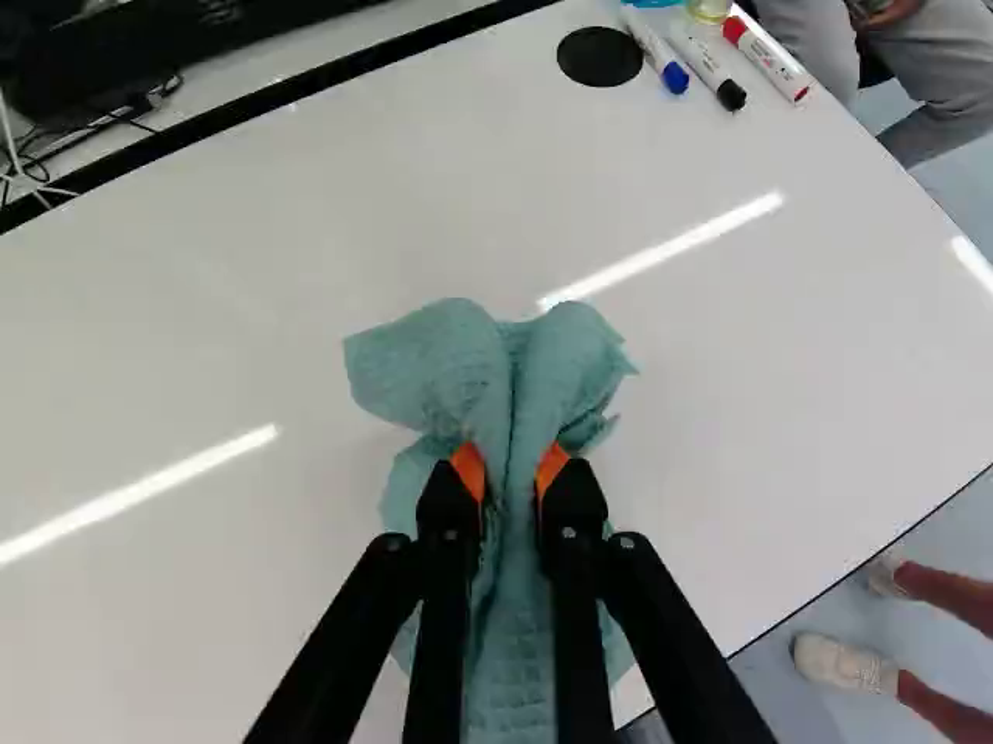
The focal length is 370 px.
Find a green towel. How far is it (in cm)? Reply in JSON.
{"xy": [456, 375], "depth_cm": 14.1}
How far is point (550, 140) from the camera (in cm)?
35.5
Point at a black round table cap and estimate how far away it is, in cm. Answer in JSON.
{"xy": [601, 58], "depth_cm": 38.0}
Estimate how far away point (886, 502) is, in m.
0.263
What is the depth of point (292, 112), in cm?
36.5
